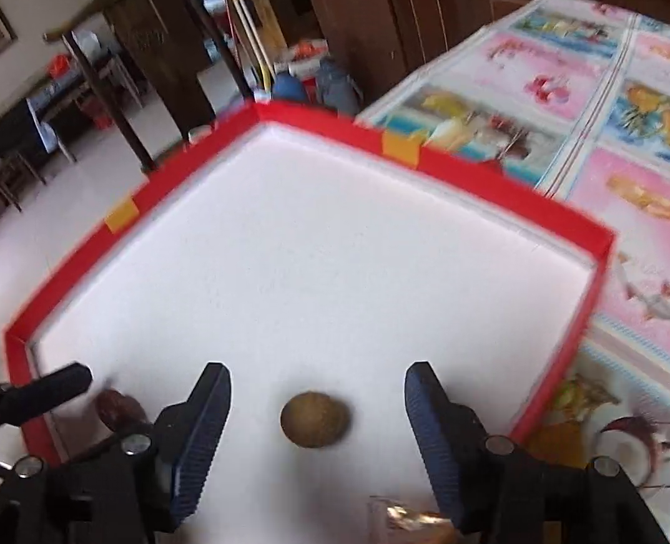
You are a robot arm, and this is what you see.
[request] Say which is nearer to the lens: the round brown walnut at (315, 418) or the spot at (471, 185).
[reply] the round brown walnut at (315, 418)
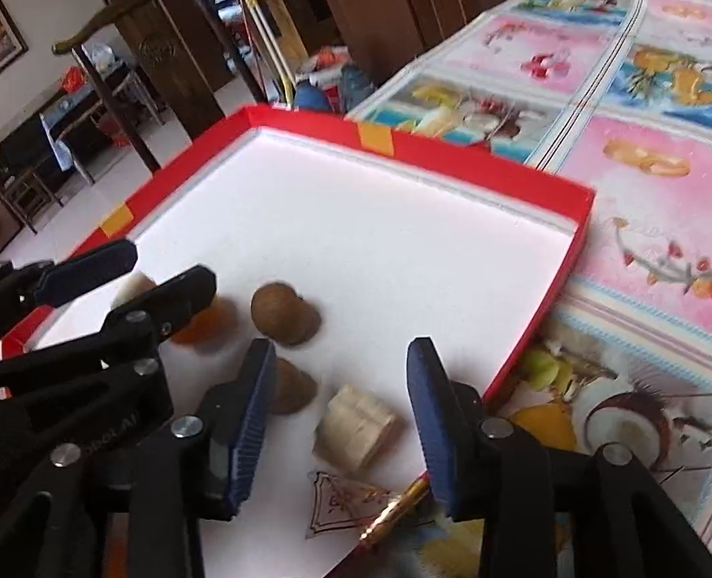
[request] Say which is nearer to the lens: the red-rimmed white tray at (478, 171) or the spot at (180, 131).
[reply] the red-rimmed white tray at (478, 171)
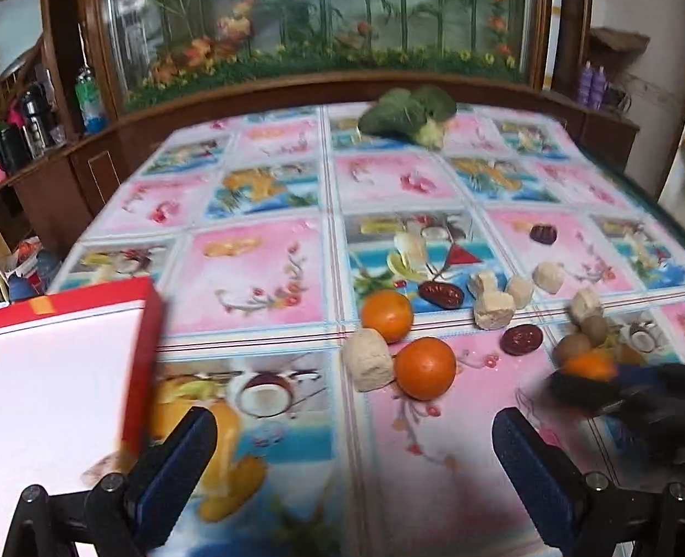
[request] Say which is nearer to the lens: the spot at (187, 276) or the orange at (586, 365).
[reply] the orange at (586, 365)
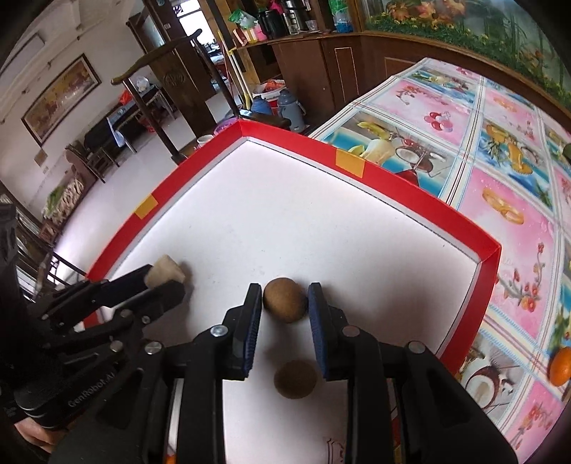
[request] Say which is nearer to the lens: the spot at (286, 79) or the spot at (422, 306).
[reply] the spot at (422, 306)
